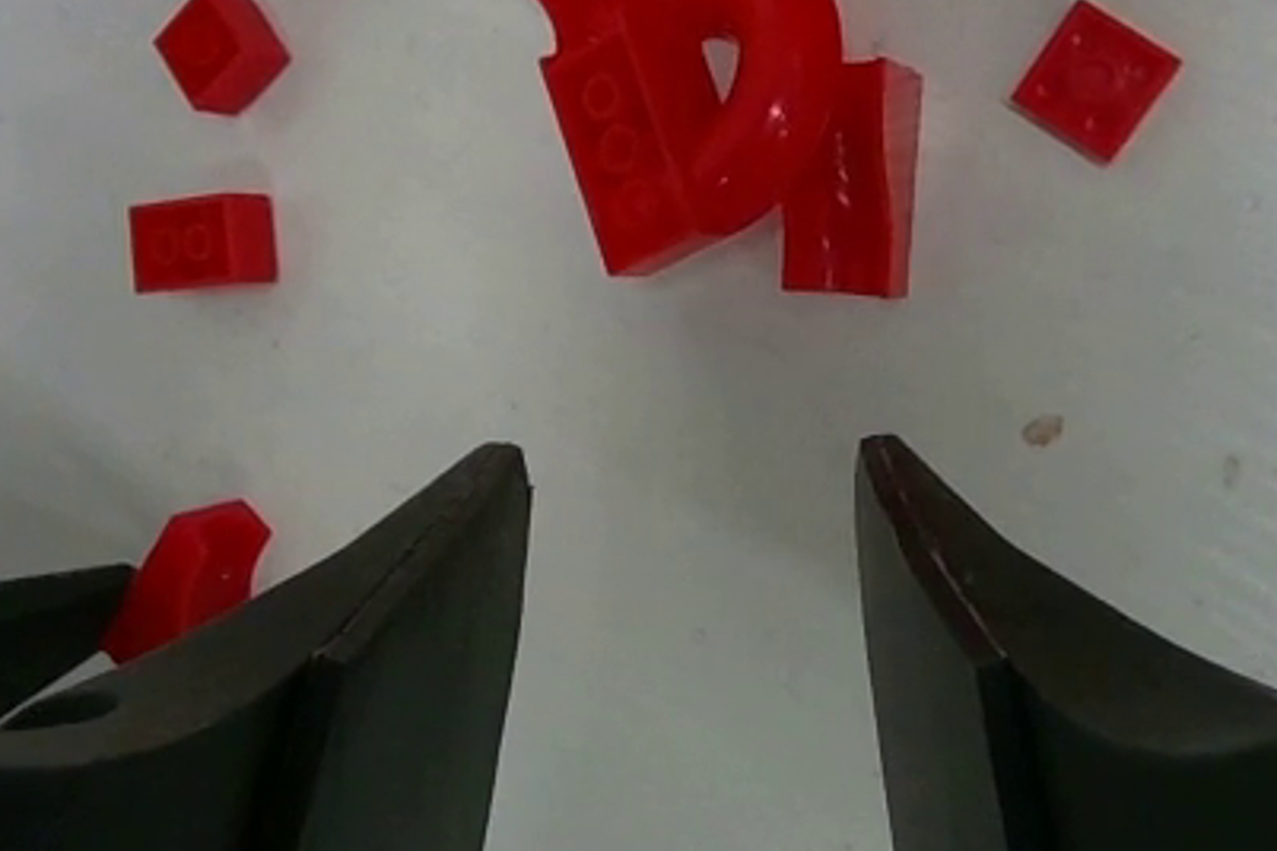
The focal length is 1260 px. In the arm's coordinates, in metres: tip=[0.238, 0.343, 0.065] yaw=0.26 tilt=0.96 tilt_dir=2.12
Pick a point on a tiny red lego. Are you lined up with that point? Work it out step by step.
Tiny red lego: pixel (1097, 74)
Going straight down, the gripper lands at: (803, 440)
Gap right in the picture ≈ 0.044 m
Gap up in the picture ≈ 0.048 m
Picture right, in the arm's axes = (cos(yaw), sin(yaw)) = (cos(0.26), sin(0.26)) = (0.966, 0.257)
Picture up, in the arm's axes = (-sin(yaw), cos(yaw)) = (-0.257, 0.966)
Move = gap right · picture right + gap up · picture up = 0.044 · (0.966, 0.257) + 0.048 · (-0.257, 0.966) = (0.030, 0.058) m
Target = tip + move = (0.238, 0.343) + (0.030, 0.058) = (0.268, 0.401) m
Length of the move = √(0.030² + 0.058²) = 0.065 m
Lined up (within 0.02 m)? 0.065 ≥ 0.02, so no
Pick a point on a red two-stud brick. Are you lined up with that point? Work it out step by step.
Red two-stud brick: pixel (208, 239)
Going straight down, the gripper lands at: (803, 440)
Gap right in the picture ≈ -0.103 m
Gap up in the picture ≈ 0.033 m
Picture right, in the arm's axes = (cos(yaw), sin(yaw)) = (cos(0.26), sin(0.26)) = (0.966, 0.257)
Picture up, in the arm's axes = (-sin(yaw), cos(yaw)) = (-0.257, 0.966)
Move = gap right · picture right + gap up · picture up = -0.103 · (0.966, 0.257) + 0.033 · (-0.257, 0.966) = (-0.108, 0.005) m
Target = tip + move = (0.238, 0.343) + (-0.108, 0.005) = (0.130, 0.348) m
Length of the move = √((-0.108)² + 0.005²) = 0.108 m
Lined up (within 0.02 m)? 0.108 ≥ 0.02, so no
